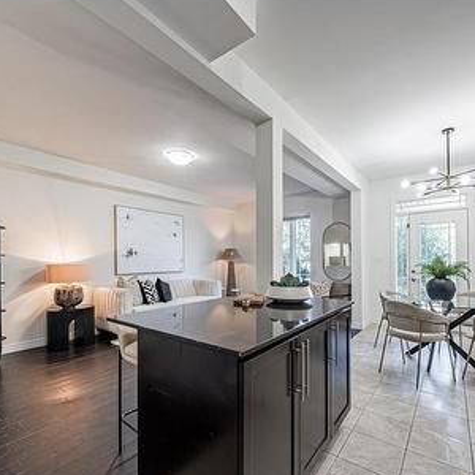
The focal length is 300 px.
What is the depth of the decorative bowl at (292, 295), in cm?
200.4
